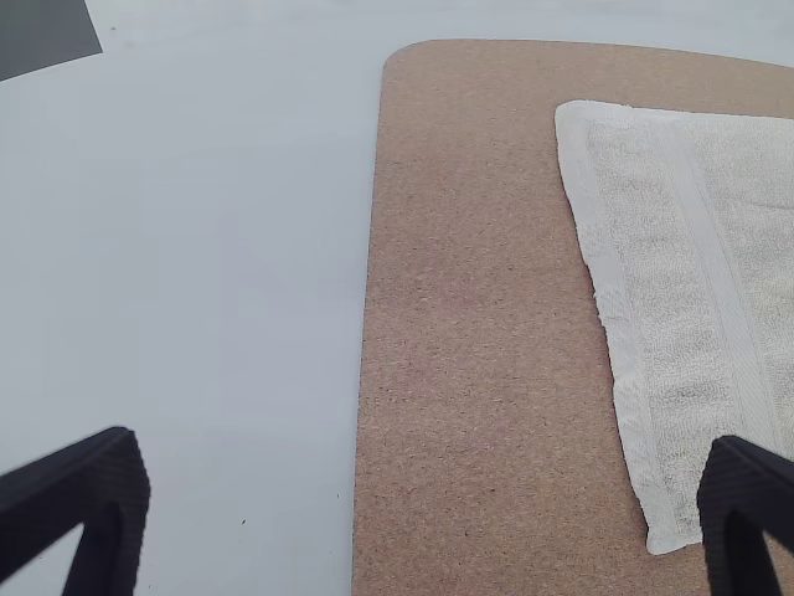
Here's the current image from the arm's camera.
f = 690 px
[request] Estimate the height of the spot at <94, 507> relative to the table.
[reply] Its height is 210 mm.
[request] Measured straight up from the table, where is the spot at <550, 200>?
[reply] Its height is 0 mm.
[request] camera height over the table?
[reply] The camera is at 289 mm.
